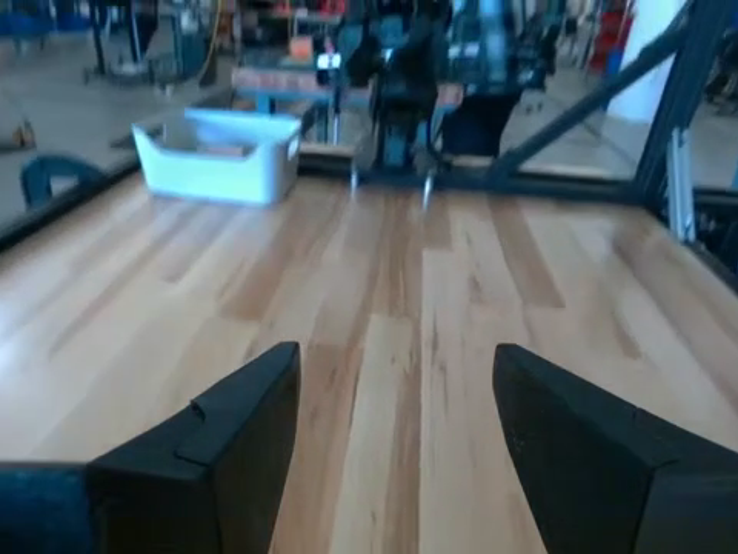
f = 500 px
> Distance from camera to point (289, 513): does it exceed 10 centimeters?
Yes
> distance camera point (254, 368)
8.8 centimeters, roughly.
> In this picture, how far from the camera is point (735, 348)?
The depth is 42.4 centimeters.
